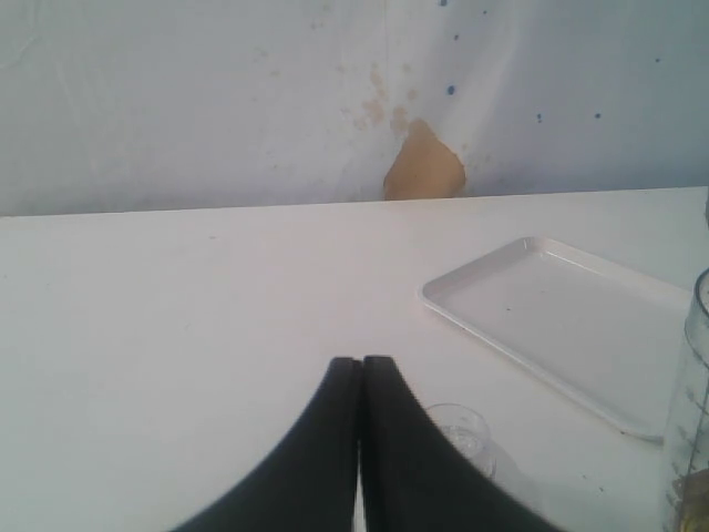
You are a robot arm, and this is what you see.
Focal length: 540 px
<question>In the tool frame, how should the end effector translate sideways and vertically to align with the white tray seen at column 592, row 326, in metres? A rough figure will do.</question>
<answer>right 0.19 m, down 0.15 m</answer>
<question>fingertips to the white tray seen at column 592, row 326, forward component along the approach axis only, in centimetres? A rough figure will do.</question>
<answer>30 cm</answer>
